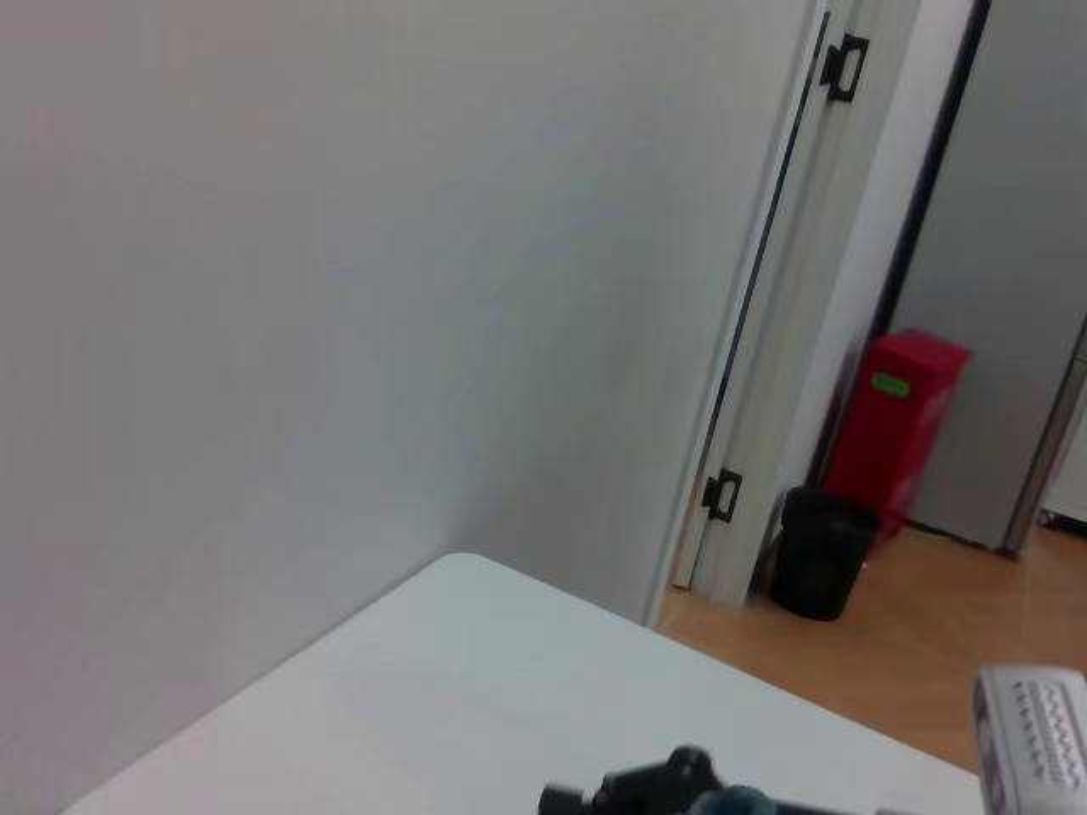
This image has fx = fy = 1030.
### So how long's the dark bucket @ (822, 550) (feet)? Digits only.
1.0

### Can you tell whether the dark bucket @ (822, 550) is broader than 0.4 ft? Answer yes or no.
yes

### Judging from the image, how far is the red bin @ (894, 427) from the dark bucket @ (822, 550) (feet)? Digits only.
1.6

